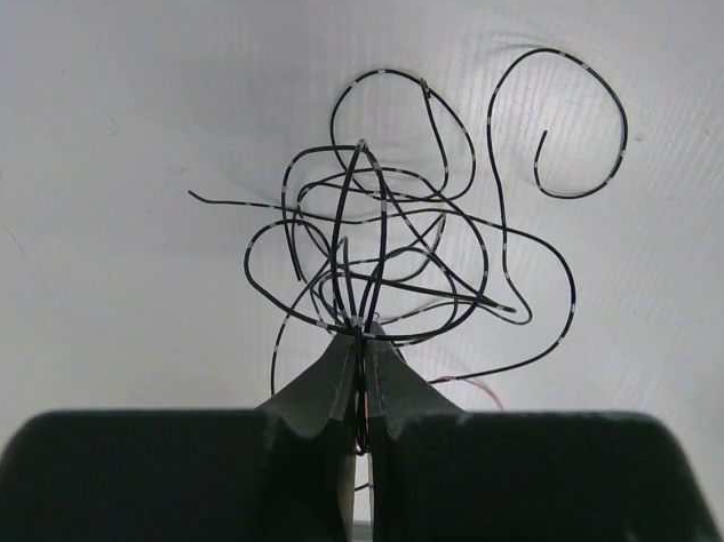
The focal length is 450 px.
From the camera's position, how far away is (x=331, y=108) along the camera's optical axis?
20.1 centimetres

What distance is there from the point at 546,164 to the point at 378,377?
160mm

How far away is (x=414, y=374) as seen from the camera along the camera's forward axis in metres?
0.097

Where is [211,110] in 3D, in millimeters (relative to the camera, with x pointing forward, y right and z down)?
(204, -68, -73)

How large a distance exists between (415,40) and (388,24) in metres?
0.013

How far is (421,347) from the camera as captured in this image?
0.857ft

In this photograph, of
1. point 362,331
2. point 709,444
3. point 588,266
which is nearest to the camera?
point 362,331

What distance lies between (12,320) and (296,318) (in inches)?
6.67

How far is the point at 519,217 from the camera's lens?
22.2 cm

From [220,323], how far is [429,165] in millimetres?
146

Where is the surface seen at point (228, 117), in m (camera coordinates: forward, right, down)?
(0.205, -0.061, -0.070)

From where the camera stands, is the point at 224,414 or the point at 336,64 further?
the point at 336,64

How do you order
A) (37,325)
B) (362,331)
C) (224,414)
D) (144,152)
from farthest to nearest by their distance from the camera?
(37,325) → (144,152) → (362,331) → (224,414)

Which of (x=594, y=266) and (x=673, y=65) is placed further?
(x=594, y=266)

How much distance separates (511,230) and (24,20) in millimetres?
236

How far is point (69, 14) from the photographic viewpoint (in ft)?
0.617

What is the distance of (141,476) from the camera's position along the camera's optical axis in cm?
3.1

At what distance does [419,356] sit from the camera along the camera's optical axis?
0.264 m

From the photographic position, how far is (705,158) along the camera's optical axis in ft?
0.675

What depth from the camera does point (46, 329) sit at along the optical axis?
0.265 m

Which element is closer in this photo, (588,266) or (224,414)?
(224,414)

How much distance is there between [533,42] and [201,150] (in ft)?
0.506

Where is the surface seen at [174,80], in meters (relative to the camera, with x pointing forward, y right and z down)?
(0.198, -0.083, -0.084)
